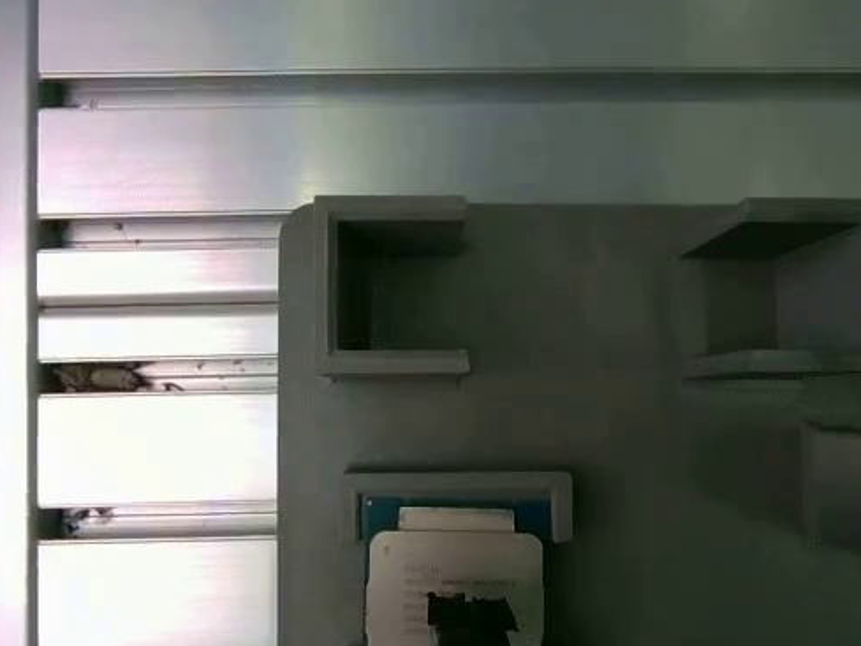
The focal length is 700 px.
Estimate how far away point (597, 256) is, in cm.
18.8
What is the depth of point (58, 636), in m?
0.19
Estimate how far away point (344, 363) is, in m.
0.15
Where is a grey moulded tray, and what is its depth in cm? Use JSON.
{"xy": [798, 271], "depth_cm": 17.6}
